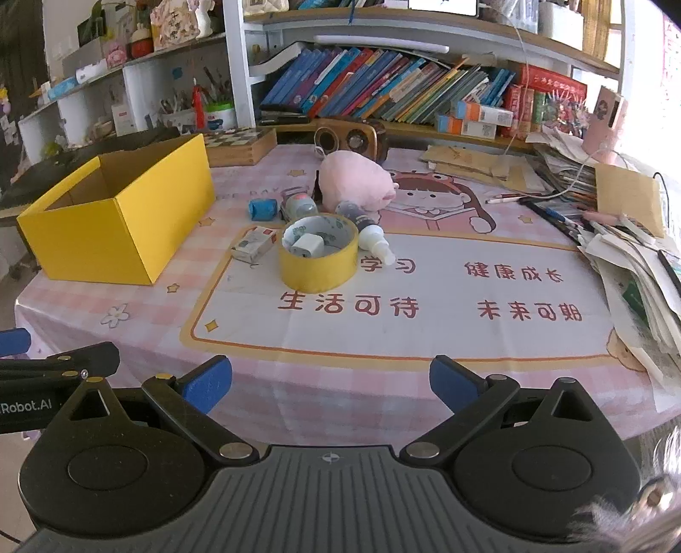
(1) Quick sanity check: the toy car at (299, 205) more than 30 centimetres out from the camera? (yes/no)
Solution: Yes.
(2) I need to know which is nearer the camera, the pink plush at (356, 181) or the wooden checkered box at (241, 147). Answer in a sentence.
Solution: Out of the pink plush at (356, 181) and the wooden checkered box at (241, 147), closest to the camera is the pink plush.
(3) What's the distance to the spot at pixel (257, 170) from the camera position? Answer in a sentence.
Solution: Judging by eye, the spot at pixel (257, 170) is 57.9 centimetres from the camera.
(4) Tell me how far into the scene the blue roll at (262, 209) sits, measured from the camera. Answer in a sentence.
Solution: Looking through the camera, the blue roll at (262, 209) is about 41.9 centimetres away.
(5) Are the camera and the open yellow cardboard box at (115, 221) more than 50 centimetres apart? (yes/no)
Solution: No.
(6) The small white carton at (252, 246) vs the spot at pixel (360, 300): is the first one nearer the camera? (yes/no)
Solution: No.
